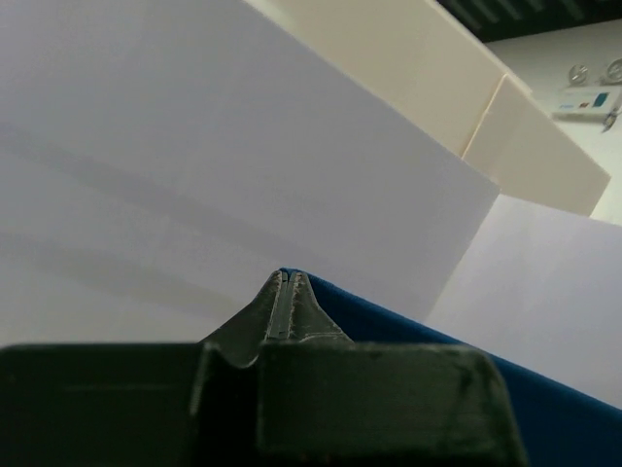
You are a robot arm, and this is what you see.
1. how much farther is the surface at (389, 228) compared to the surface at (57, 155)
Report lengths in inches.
12.6 inches
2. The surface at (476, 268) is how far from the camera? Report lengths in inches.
43.8 inches
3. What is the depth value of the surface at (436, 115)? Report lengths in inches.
38.3 inches
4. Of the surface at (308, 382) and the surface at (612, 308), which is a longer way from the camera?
The surface at (612, 308)
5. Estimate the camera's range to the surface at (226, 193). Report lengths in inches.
32.6 inches
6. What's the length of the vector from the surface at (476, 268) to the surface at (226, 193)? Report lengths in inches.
29.6 inches
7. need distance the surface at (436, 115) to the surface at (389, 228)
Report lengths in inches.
12.3 inches
